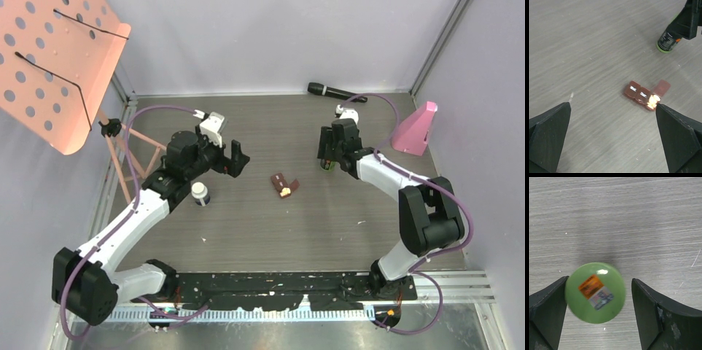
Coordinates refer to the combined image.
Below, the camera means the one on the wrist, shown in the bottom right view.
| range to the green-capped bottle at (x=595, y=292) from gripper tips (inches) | 0.9 |
